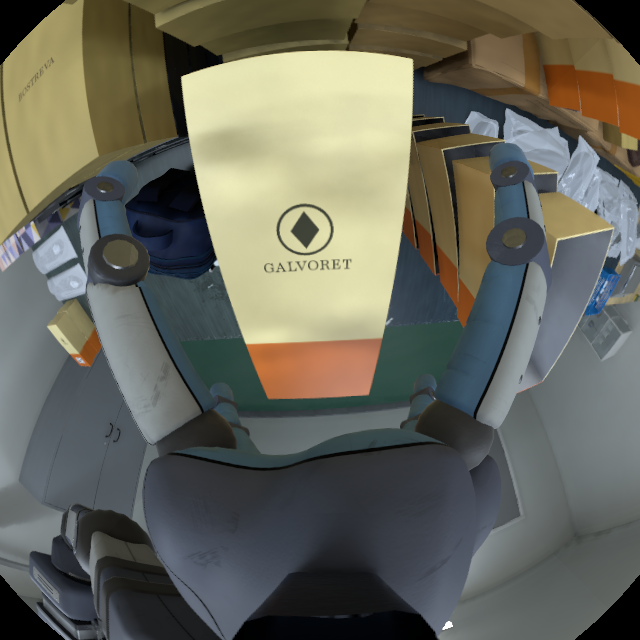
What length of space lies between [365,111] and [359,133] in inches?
0.49

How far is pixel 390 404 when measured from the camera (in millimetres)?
3030

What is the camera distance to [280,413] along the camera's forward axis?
10.055ft

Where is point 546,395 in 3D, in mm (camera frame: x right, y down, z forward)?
(3272, 1091, 2368)

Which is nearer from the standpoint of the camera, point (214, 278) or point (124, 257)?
point (124, 257)

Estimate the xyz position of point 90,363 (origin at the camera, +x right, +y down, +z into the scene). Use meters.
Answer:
(-1.138, 0.216, 0.832)

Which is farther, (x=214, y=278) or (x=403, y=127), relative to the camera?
(x=214, y=278)

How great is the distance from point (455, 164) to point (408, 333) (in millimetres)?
2007

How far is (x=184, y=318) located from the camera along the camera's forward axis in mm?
882

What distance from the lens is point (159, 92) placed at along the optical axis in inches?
6.97

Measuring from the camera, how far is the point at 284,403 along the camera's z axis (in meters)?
2.94

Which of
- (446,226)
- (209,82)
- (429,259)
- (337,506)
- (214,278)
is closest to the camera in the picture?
(337,506)

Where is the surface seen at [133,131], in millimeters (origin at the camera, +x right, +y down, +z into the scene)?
(-210, -212, 161)

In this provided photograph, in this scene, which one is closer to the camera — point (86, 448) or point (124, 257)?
point (124, 257)

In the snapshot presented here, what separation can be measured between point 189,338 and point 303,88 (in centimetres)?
106.3

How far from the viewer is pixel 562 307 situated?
0.712ft

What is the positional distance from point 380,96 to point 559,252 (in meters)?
0.30

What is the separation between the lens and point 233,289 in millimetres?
161

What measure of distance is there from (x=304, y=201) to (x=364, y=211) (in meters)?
0.03

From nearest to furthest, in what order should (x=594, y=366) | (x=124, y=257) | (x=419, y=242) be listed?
1. (x=124, y=257)
2. (x=419, y=242)
3. (x=594, y=366)

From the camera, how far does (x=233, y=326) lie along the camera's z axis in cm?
92.1

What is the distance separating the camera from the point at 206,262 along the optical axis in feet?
1.49

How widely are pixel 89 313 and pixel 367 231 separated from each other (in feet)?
4.44
